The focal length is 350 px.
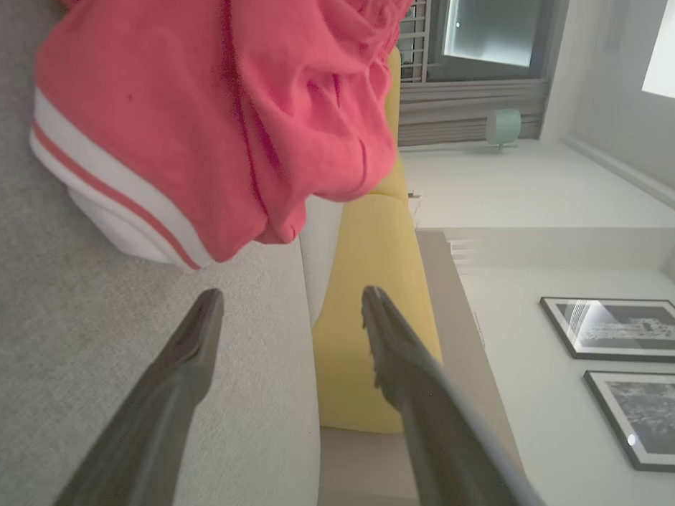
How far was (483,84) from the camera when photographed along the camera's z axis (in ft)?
11.256

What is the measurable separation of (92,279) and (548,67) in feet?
13.268

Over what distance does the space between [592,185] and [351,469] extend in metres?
2.548

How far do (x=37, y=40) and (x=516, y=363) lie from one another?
5.764ft

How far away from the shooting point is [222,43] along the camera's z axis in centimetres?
9.8

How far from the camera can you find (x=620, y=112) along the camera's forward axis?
2.880 m

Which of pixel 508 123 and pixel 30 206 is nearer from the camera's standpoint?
pixel 30 206

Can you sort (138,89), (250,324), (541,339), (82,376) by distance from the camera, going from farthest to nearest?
(541,339) → (250,324) → (82,376) → (138,89)

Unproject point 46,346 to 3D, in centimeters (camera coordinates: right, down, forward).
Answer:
(-9.9, 3.2, 10.6)

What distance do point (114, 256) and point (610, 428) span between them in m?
1.682

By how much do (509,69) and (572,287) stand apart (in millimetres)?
2459

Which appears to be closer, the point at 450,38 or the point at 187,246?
the point at 187,246

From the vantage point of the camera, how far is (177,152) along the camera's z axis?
0.102 metres

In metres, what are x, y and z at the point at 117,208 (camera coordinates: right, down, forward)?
(-0.071, -0.014, 0.105)

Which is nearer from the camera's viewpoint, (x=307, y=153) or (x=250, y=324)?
(x=307, y=153)

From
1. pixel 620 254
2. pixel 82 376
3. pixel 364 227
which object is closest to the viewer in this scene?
pixel 82 376

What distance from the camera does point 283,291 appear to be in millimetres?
365

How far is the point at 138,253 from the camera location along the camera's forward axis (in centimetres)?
12.1

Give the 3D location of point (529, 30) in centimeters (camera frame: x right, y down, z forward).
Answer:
(174.5, -203.9, 333.6)

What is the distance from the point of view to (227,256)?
12.7 centimetres

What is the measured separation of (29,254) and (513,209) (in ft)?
8.034

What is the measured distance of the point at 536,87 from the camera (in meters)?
3.386

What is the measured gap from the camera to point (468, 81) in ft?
11.282
